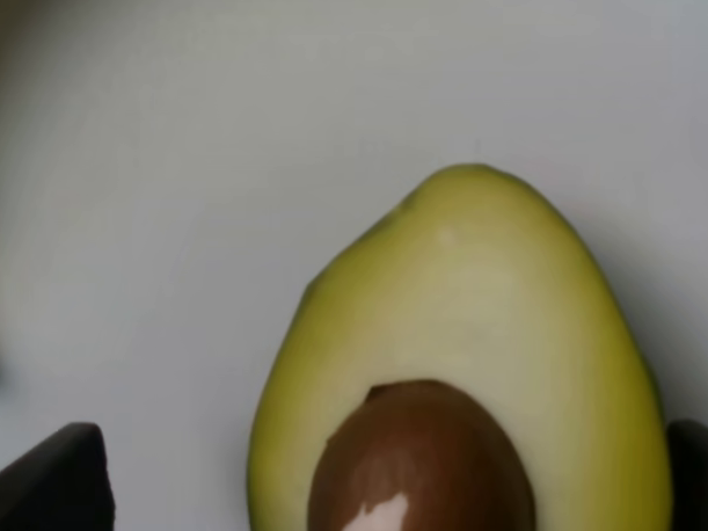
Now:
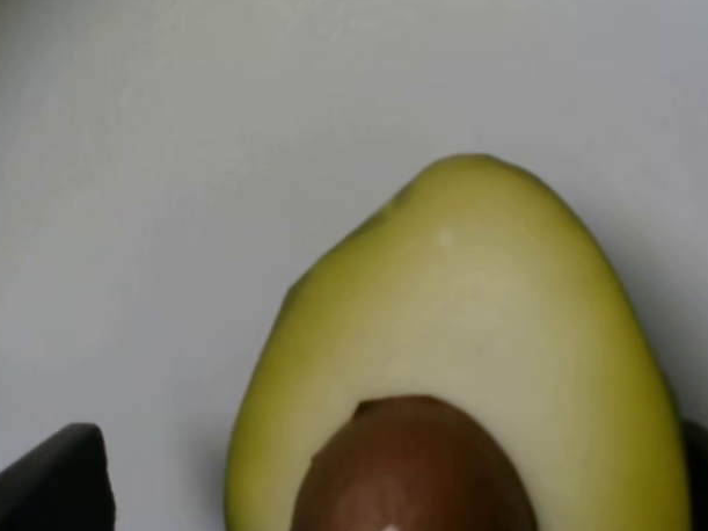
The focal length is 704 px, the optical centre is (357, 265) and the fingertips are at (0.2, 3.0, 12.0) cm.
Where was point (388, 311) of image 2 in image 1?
[395, 303]
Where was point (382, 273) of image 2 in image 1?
[390, 269]
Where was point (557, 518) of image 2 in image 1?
[552, 494]
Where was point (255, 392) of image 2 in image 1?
[275, 381]
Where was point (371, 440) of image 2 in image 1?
[381, 418]
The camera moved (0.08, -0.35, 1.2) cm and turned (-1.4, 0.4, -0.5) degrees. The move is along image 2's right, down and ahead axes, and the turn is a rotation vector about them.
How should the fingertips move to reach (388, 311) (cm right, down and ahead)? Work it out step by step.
In image 1: (395, 303)
Lens distortion: small
Without the rotation = (395, 303) rotated by (1.4, -0.4, 0.5) degrees = (390, 286)
Disparity in y = 286 − 311 = -25 px
Pixels from centre = 286 − 265 = 21 px
Depth = (focal length × move down − pixels from centre × move ahead) / disparity = (704 × (-0.35) − 21 × 1.2) / (-25) = (-246.4 − 25.2) / (-25) = -271.6 / (-25) = 10.9 cm
Right of the camera = (x − centre x) × depth / focal length = (388 − 357) × 10.9 / 704 = 0.5 cm
Down from the camera = (y − centre y) × depth / focal length = (311 − 265) × 10.9 / 704 = 0.7 cm
From the fingertips = (right, down, depth) − fingertips = (0.5, 0.7, 10.9) − (0.2, 3.0, 12.0) = (0.3, -2.3, -1.1) cm
Would closing now pinch that exact spot? no
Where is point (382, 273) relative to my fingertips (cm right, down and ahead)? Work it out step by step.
In image 1: (390, 269)
Lens distortion: small
Without the rotation = (390, 269) rotated by (1.4, -0.4, 0.5) degrees = (385, 252)
Disparity in y = 252 − 273 = -21 px
Pixels from centre = 252 − 265 = -13 px
Depth = (focal length × move down − pixels from centre × move ahead) / disparity = (704 × (-0.35) − (-13) × 1.2) / (-21) = (-246.4 − (-15.6)) / (-21) = -230.8 / (-21) = 11.0 cm
Right of the camera = (x − centre x) × depth / focal length = (382 − 357) × 11.0 / 704 = 0.4 cm
Down from the camera = (y − centre y) × depth / focal length = (273 − 265) × 11.0 / 704 = 0.1 cm
From the fingertips = (right, down, depth) − fingertips = (0.4, 0.1, 11.0) − (0.2, 3.0, 12.0) = (0.2, -2.9, -1.0) cm
Would closing now pinch that exact spot? no
